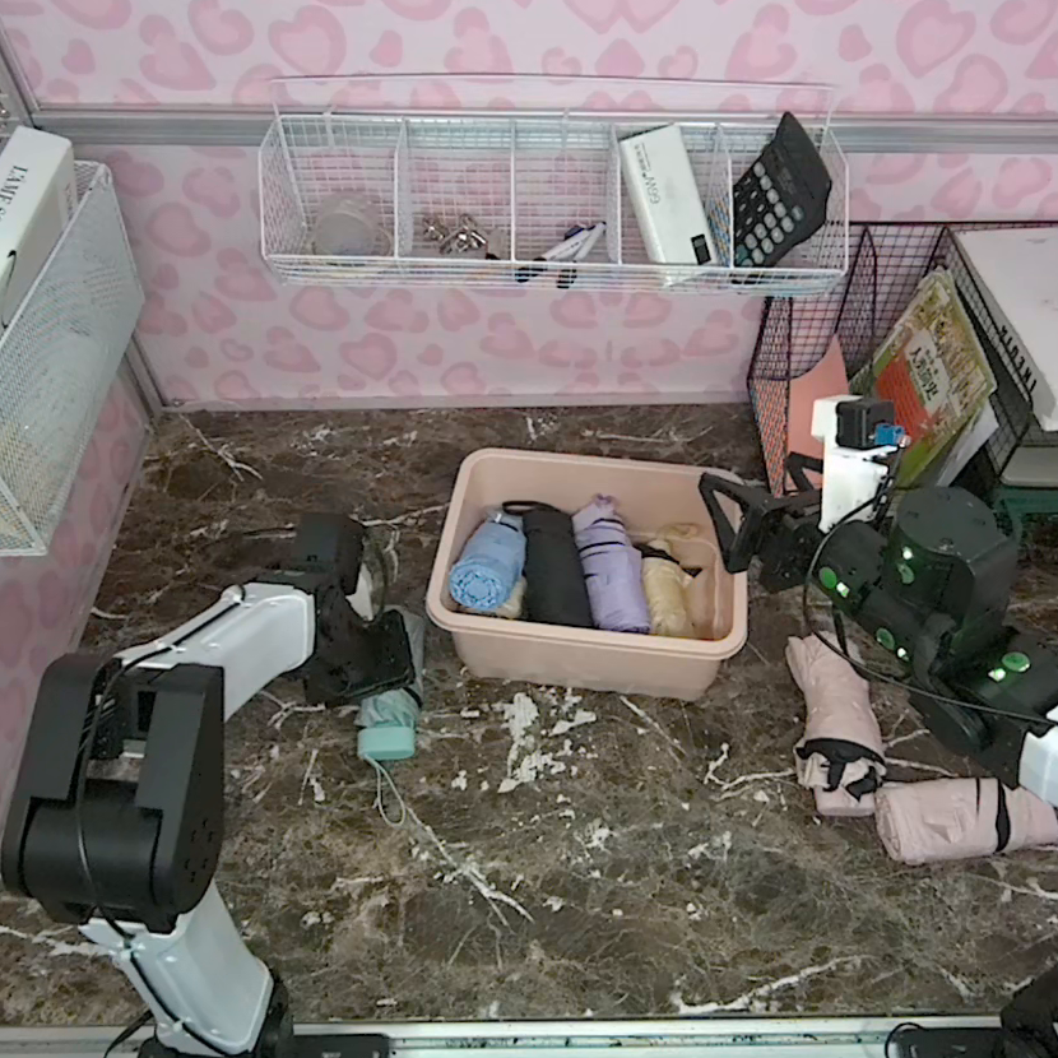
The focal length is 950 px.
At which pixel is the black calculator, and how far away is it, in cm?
(773, 204), 93.9 cm
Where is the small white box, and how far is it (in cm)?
(664, 194), 93.1 cm
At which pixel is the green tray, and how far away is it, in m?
(1011, 501), 0.993 m
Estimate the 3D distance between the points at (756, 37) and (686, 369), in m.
0.418
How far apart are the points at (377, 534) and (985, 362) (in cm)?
68.0
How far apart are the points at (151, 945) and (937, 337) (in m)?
0.914
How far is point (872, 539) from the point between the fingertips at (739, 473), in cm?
12.9
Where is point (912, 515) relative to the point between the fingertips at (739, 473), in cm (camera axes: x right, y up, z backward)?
7.0, -2.7, 17.9
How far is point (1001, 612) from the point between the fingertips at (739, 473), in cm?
22.7
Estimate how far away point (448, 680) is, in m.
0.983
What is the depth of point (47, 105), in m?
0.961
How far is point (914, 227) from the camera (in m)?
1.078
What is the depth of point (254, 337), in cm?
119.4
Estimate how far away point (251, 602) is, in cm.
65.5
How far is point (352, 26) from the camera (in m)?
0.914
